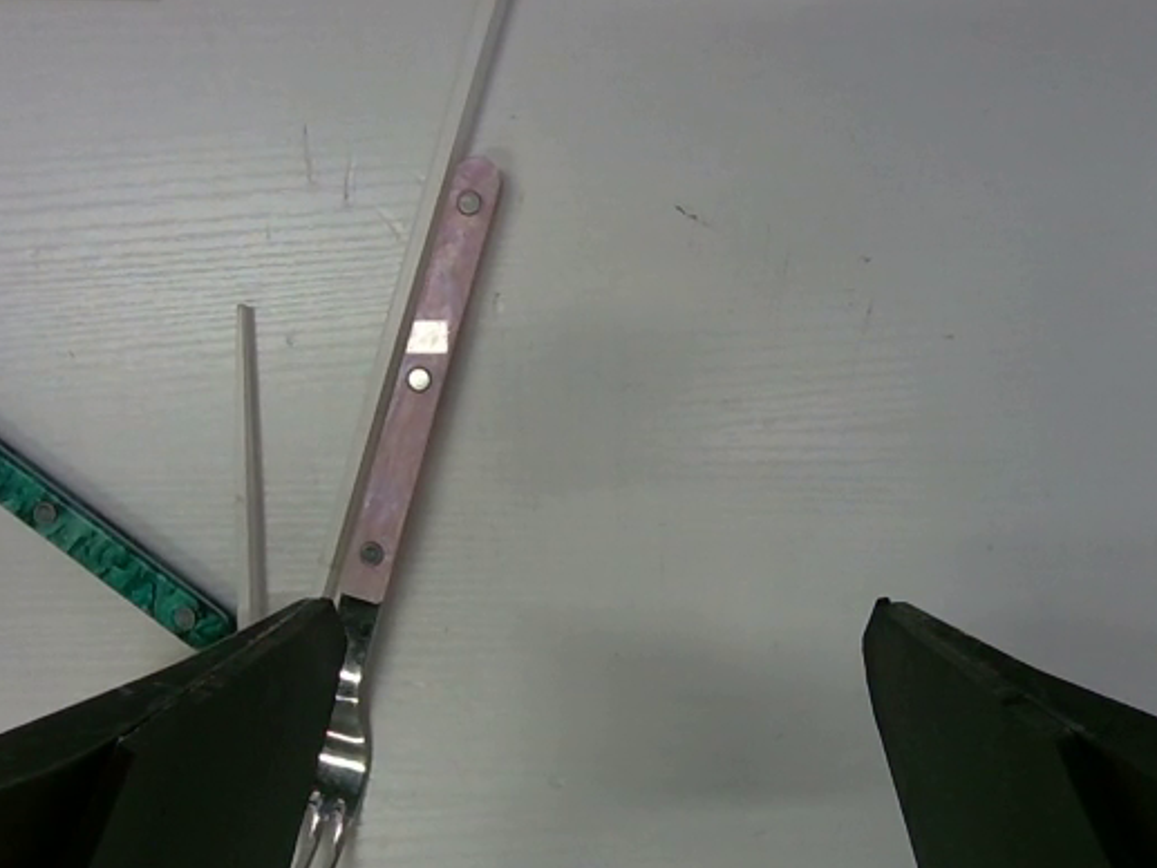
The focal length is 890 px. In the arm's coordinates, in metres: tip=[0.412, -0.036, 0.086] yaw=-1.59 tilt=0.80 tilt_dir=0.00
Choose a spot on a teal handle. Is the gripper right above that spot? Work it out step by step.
Teal handle: pixel (30, 488)
Going straight down, the gripper lands at: (607, 559)
Gap right in the image: about -0.151 m
Gap up in the image: about 0.020 m
Image right, in the arm's axes = (cos(yaw), sin(yaw)) = (cos(-1.59), sin(-1.59)) = (-0.019, -1.000)
Image up, in the arm's axes = (-sin(yaw), cos(yaw)) = (1.000, -0.019)
Move = gap right * image right + gap up * image up = -0.151 * (-0.019, -1.000) + 0.020 * (1.000, -0.019) = (0.023, 0.151) m
Goal = tip + move = (0.412, -0.036) + (0.023, 0.151) = (0.435, 0.115) m
Length of the move = sqrt(0.023^2 + 0.151^2) = 0.153 m
Lined up (within 0.02 m)? 0.153 >= 0.02, so no
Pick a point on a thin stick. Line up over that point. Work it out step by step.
Thin stick: pixel (482, 41)
Going straight down, the gripper lands at: (607, 559)
Gap right in the image: about -0.031 m
Gap up in the image: about 0.133 m
Image right, in the arm's axes = (cos(yaw), sin(yaw)) = (cos(-1.59), sin(-1.59)) = (-0.019, -1.000)
Image up, in the arm's axes = (-sin(yaw), cos(yaw)) = (1.000, -0.019)
Move = gap right * image right + gap up * image up = -0.031 * (-0.019, -1.000) + 0.133 * (1.000, -0.019) = (0.134, 0.028) m
Goal = tip + move = (0.412, -0.036) + (0.134, 0.028) = (0.546, -0.008) m
Length of the move = sqrt(0.134^2 + 0.028^2) = 0.137 m
Lined up before moving (within 0.02 m)? 0.137 >= 0.02, so no
